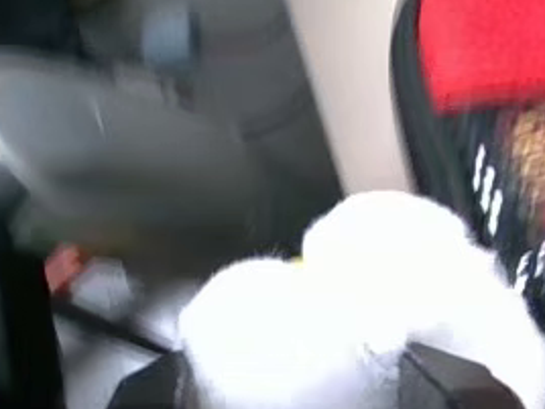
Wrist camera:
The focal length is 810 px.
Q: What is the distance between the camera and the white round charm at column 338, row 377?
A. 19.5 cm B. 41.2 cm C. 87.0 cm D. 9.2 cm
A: D. 9.2 cm
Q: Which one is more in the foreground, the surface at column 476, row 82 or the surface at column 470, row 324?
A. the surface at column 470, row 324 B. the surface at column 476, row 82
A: A. the surface at column 470, row 324
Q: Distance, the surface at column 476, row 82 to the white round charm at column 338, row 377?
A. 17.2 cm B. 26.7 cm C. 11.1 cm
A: C. 11.1 cm
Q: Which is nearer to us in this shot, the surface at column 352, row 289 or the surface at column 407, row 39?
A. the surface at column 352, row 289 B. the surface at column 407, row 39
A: A. the surface at column 352, row 289
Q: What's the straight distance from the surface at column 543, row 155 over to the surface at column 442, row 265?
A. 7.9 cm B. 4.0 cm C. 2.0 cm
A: A. 7.9 cm
